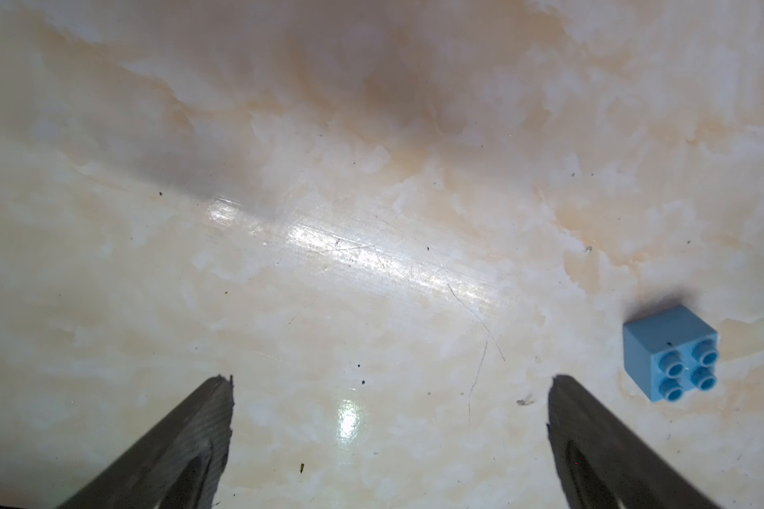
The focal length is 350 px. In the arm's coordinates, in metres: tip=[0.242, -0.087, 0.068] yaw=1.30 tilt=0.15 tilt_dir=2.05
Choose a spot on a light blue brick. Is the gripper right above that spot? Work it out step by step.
Light blue brick: at (669, 340)
Going straight down, the gripper lands at: (369, 277)
Gap right in the picture ≈ 0.138 m
Gap up in the picture ≈ -0.033 m
Picture right, in the arm's axes = (cos(yaw), sin(yaw)) = (cos(1.30), sin(1.30)) = (0.267, 0.964)
Picture up, in the arm's axes = (-sin(yaw), cos(yaw)) = (-0.964, 0.267)
Move = gap right · picture right + gap up · picture up = 0.138 · (0.267, 0.964) + (-0.033) · (-0.964, 0.267) = (0.069, 0.124) m
Target = tip + move = (0.242, -0.087) + (0.069, 0.124) = (0.311, 0.037) m
Length of the move = √(0.069² + 0.124²) = 0.142 m
Lined up (within 0.02 m)? 0.142 ≥ 0.02, so no
